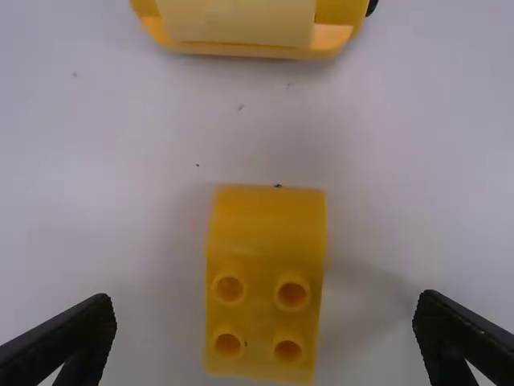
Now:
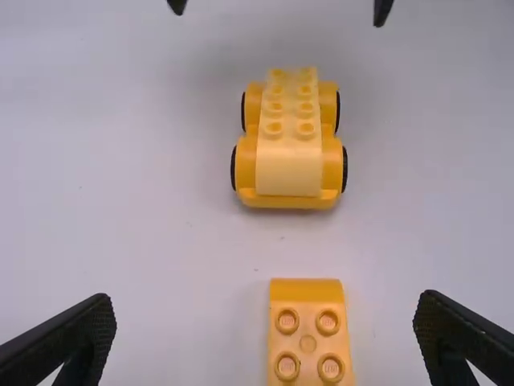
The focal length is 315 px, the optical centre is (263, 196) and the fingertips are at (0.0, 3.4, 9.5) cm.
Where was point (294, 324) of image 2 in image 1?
[241, 291]
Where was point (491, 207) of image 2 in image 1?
out of view
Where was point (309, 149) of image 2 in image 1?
out of view
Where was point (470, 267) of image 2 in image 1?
out of view
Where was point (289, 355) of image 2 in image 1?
[233, 335]
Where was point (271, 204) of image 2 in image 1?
[214, 52]
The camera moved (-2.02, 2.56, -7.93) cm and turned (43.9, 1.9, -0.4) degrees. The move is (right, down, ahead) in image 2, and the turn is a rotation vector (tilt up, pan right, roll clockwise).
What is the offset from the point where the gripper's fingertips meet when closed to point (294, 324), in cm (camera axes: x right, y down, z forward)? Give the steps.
Match in image 1: (241, 291)
Lens distortion: small
Without the rotation = (241, 291) rotated by (-43.9, -1.9, 0.4) degrees = (201, 759)
Shift in y = 759 - 324 = 435 px
Pixels from centre = 759 - 196 = 563 px
Depth = (focal length × move down - pixels from centre × move ahead) / shift = (315 × 2.56 - 563 × (-7.93)) / 435 = (806.4 - (-4464.59)) / 435 = 5270.99 / 435 = 12.1 cm
Right of the camera = (x - centre x) × depth / focal length = (294 - 263) × 12.1 / 315 = 1.2 cm
Down from the camera = (y - centre y) × depth / focal length = (324 - 196) × 12.1 / 315 = 4.9 cm
From the fingertips = (right, down, depth) - fingertips = (1.2, 4.9, 12.1) - (0.0, 3.4, 9.5) = (1.2, 1.5, 2.6) cm
If I closed now, would that point be between the fingertips? no
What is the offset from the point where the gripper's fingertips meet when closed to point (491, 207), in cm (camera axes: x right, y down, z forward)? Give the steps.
Match in image 1: out of view, so can't triangulate
Depth ≈ 17.1 cm
Right of the camera ≈ 12.6 cm
Down from the camera ≈ 0.7 cm
From the fingertips = (right, down, depth) - fingertips = (12.6, 0.7, 17.1) - (0.0, 3.4, 9.5) = (12.6, -2.7, 7.6) cm
If I closed now, would that point be between the fingertips? no
